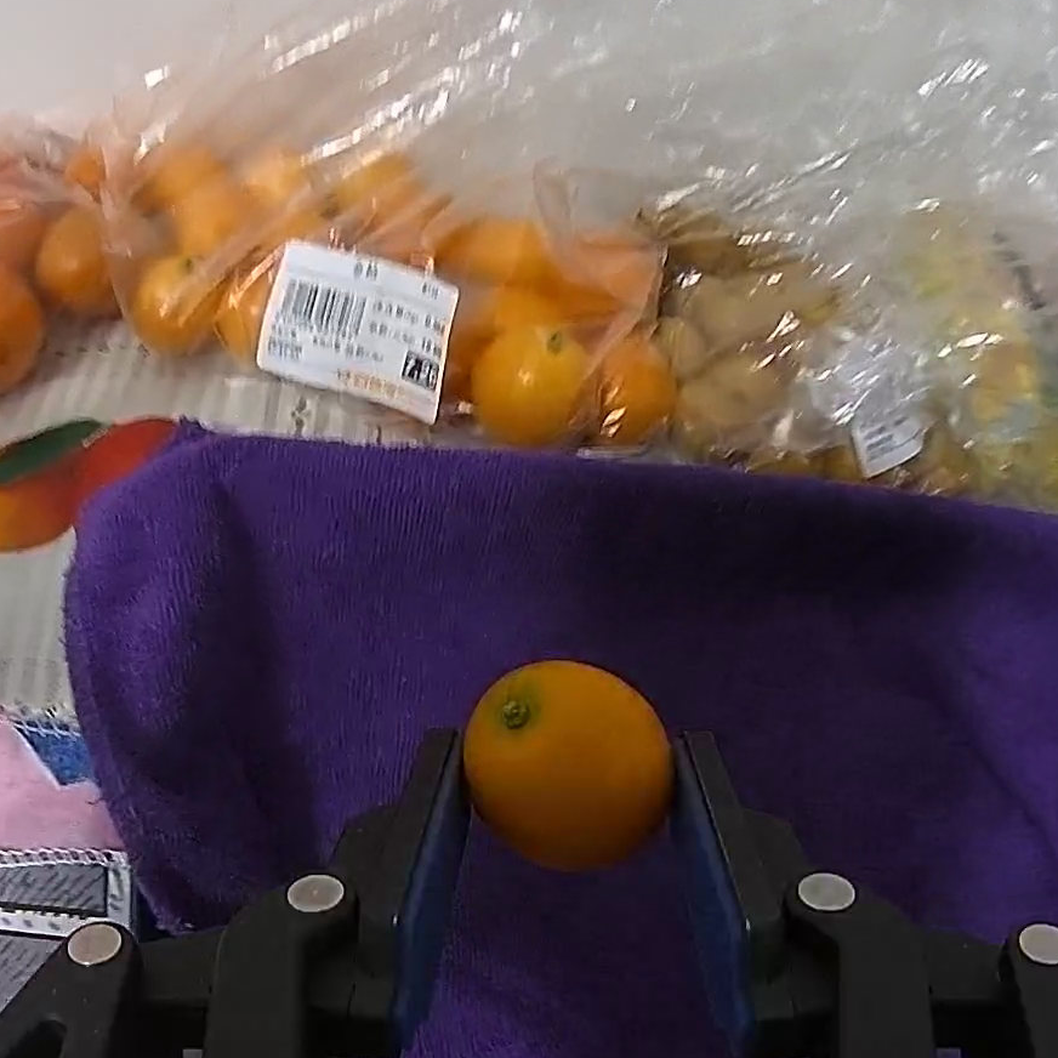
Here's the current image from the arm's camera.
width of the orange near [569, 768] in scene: 3.2 cm
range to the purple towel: 19.6 cm
